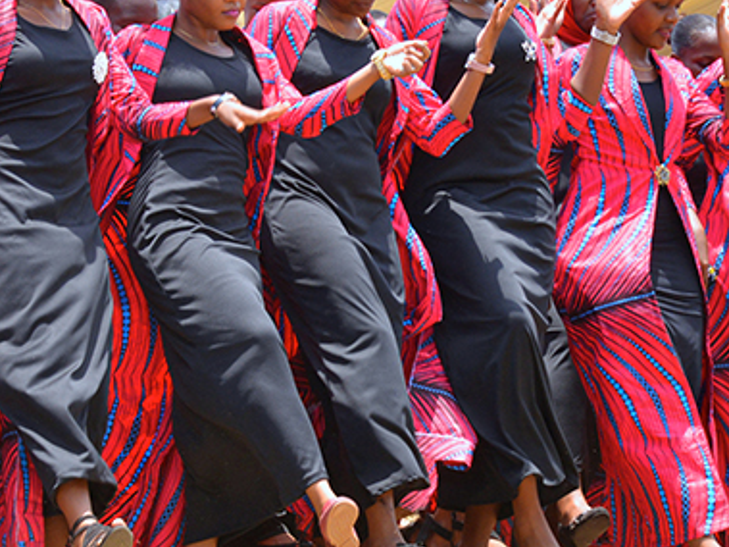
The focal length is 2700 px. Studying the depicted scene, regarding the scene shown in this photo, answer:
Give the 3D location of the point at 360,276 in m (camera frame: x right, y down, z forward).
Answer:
(-0.01, 0.01, 9.11)

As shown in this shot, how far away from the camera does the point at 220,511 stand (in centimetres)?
870

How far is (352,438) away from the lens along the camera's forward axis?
8737 mm

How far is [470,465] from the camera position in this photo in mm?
9542

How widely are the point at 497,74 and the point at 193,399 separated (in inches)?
86.9

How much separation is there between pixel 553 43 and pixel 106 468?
422 centimetres

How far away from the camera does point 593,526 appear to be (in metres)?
9.46

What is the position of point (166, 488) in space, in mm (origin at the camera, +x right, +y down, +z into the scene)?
(-667, 722, 9099)

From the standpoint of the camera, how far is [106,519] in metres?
9.18

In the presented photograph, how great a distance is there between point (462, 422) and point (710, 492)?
1.11 meters

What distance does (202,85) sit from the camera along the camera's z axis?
9102 millimetres

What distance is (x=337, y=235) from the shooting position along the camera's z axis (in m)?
9.18

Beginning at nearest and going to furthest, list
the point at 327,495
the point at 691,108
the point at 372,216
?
the point at 327,495 → the point at 372,216 → the point at 691,108

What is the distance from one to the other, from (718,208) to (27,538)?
4.56 m

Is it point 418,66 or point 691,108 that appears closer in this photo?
point 418,66

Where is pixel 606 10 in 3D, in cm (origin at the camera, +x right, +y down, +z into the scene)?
(94, -101, 1043)

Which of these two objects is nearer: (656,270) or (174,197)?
(174,197)

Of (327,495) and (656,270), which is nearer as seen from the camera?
(327,495)

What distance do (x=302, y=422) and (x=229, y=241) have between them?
80 centimetres

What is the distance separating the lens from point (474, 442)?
373 inches

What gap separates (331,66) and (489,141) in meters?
0.77

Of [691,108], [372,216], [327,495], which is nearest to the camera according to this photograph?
[327,495]

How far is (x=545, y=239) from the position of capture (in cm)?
1017
